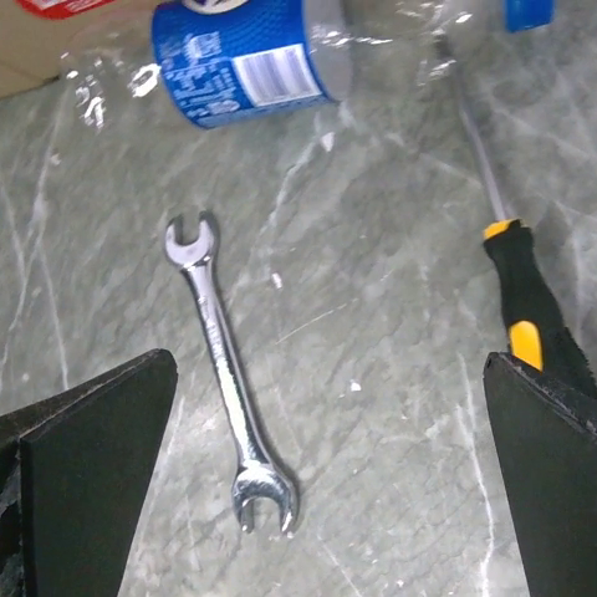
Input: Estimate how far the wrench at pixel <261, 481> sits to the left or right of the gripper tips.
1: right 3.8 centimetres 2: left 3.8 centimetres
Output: 2
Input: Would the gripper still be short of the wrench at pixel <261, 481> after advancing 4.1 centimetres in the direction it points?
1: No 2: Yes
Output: 1
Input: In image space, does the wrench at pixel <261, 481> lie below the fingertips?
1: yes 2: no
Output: 1
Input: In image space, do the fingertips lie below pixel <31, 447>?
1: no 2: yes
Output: 1
